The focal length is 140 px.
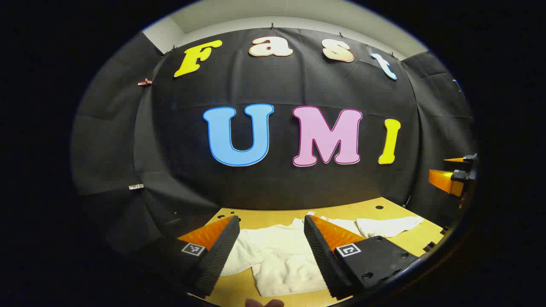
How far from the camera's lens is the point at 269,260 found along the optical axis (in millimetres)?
341

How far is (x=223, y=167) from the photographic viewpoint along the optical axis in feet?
2.137

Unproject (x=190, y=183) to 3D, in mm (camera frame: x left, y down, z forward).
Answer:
(469, 173, 665)

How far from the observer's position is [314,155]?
24.98 inches

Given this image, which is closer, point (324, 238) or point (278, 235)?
point (324, 238)

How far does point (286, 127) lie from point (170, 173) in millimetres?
704

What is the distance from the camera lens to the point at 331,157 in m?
0.637

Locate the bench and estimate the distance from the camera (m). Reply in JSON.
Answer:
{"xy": [265, 219], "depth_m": 0.637}

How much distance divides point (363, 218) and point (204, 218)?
3.030ft

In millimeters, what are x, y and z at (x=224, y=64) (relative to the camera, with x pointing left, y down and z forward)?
(253, -561, 532)

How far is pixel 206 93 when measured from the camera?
0.565 metres

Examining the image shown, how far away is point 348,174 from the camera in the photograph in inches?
25.89

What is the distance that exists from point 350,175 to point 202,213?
2.972ft

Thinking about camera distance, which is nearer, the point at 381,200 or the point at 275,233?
the point at 275,233

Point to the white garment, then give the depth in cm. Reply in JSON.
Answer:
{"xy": [281, 256], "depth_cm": 36.2}

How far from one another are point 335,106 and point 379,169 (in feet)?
1.683

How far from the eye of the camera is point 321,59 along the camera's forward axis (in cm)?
52.6

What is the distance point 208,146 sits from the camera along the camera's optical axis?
2.038ft

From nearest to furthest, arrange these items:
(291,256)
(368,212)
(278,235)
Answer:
(291,256) → (278,235) → (368,212)
